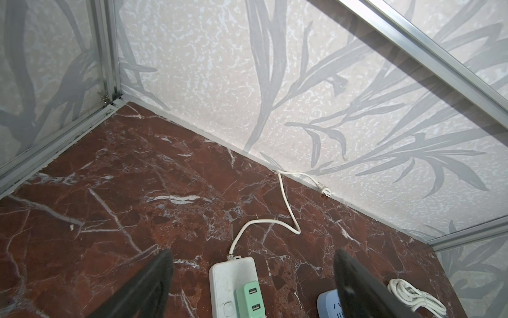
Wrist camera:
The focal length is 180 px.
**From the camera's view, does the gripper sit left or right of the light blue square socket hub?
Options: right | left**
left

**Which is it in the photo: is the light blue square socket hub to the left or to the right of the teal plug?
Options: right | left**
right

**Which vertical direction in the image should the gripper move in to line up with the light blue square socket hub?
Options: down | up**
down

